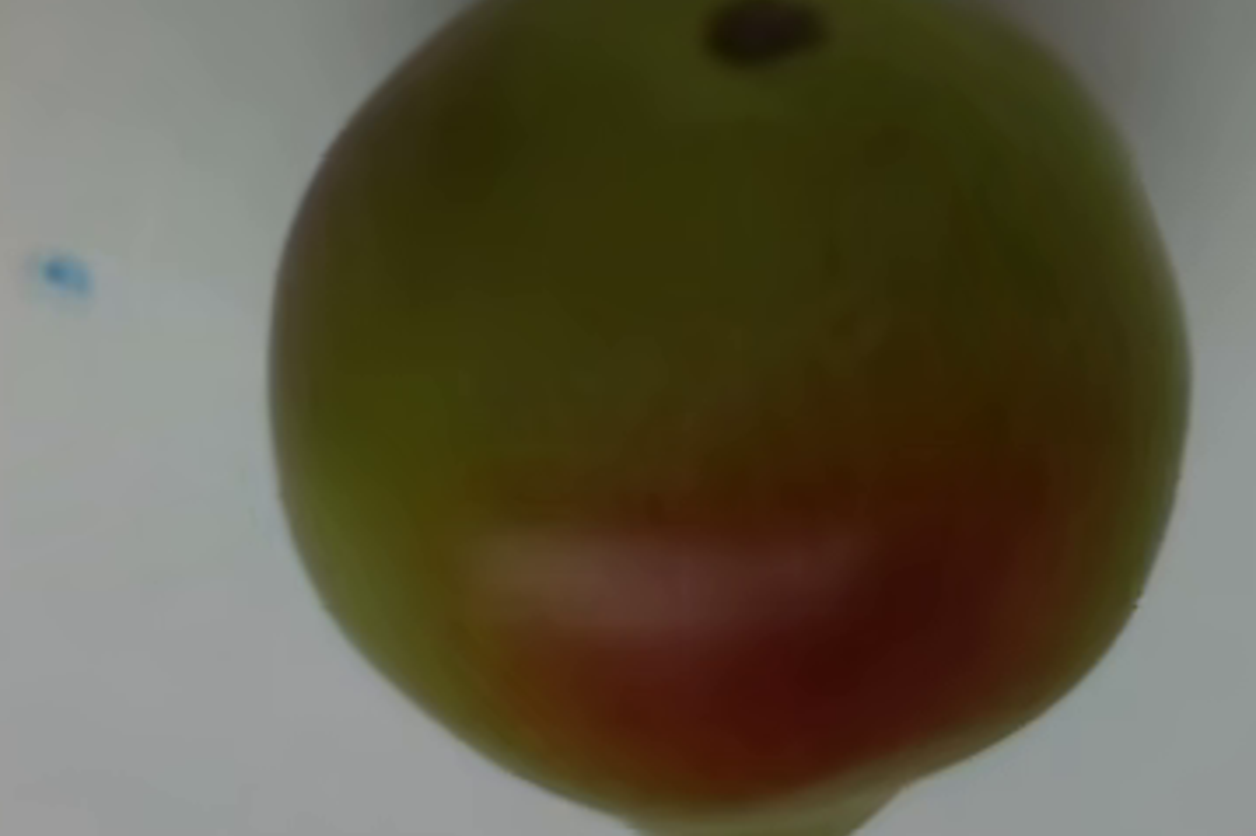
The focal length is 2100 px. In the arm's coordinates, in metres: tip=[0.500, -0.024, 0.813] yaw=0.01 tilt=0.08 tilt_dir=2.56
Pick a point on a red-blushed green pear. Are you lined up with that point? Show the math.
Red-blushed green pear: pixel (732, 348)
Going straight down, the gripper lands at: (768, 542)
Gap right in the picture ≈ -0.003 m
Gap up in the picture ≈ 0.011 m
Picture right, in the arm's axes = (cos(yaw), sin(yaw)) = (cos(0.01), sin(0.01)) = (1.000, 0.010)
Picture up, in the arm's axes = (-sin(yaw), cos(yaw)) = (-0.010, 1.000)
Move = gap right × picture right + gap up × picture up = -0.003 × (1.000, 0.010) + 0.011 × (-0.010, 1.000) = (-0.003, 0.011) m
Target = tip + move = (0.500, -0.024) + (-0.003, 0.011) = (0.497, -0.013) m
Distance to move = √((-0.003)² + 0.011²) = 0.011 m
Lined up (within 0.02 m)? 0.011 < 0.02, so yes
